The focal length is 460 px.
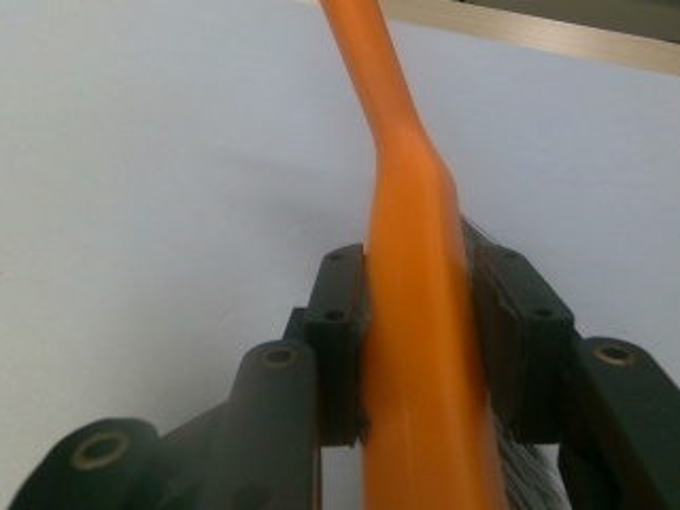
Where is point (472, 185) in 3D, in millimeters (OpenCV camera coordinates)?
(61, -31, 205)

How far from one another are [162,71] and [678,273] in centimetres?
27.4

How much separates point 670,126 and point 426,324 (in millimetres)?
232

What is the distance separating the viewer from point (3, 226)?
19.2 centimetres

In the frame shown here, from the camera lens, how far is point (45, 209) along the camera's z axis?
197mm

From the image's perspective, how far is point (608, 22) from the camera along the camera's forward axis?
113.5 cm

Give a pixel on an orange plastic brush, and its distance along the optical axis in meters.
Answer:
(413, 319), 0.089 meters

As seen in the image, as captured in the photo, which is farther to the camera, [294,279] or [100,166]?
[100,166]

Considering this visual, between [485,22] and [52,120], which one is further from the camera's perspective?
[485,22]

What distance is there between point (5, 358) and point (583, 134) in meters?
0.26

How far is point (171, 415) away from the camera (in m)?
0.14

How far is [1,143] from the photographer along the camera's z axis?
8.84 inches

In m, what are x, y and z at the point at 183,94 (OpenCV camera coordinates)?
(-0.082, -0.085, 0.251)

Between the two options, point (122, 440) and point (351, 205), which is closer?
point (122, 440)

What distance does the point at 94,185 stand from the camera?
0.21 m

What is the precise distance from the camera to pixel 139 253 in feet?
0.60

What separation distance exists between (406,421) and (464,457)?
0.036 ft

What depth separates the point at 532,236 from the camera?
0.608ft
